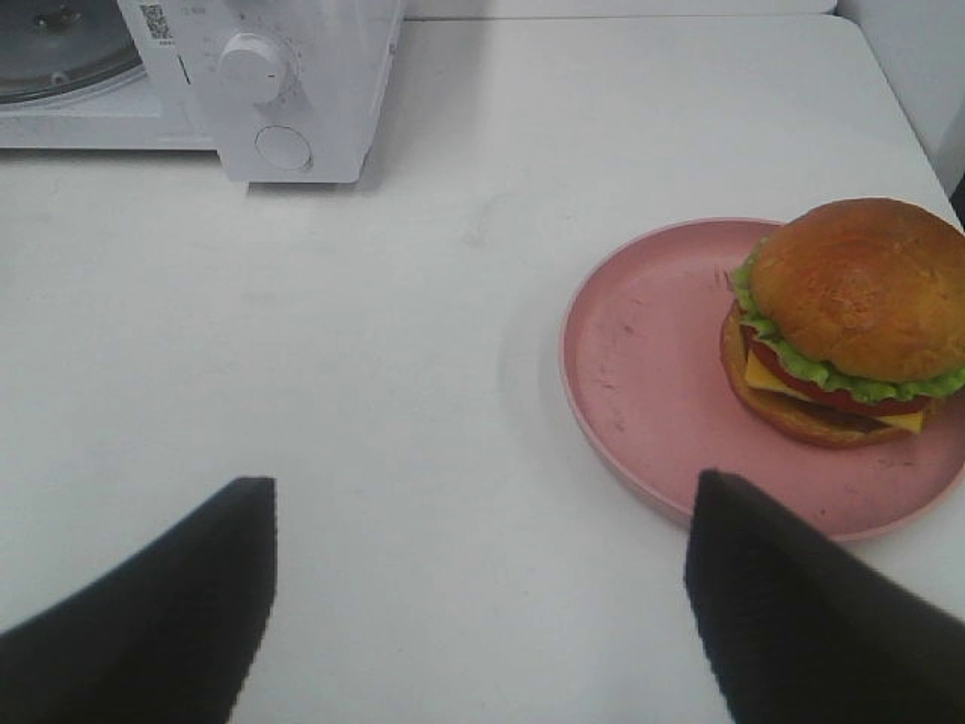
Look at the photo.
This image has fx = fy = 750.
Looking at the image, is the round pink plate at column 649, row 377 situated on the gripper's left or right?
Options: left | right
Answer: right
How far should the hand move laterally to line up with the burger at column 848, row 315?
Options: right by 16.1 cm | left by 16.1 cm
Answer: right by 16.1 cm
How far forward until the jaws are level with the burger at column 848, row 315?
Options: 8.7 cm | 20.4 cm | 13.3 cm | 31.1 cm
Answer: 20.4 cm
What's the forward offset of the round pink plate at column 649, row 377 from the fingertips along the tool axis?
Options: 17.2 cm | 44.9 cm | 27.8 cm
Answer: 27.8 cm
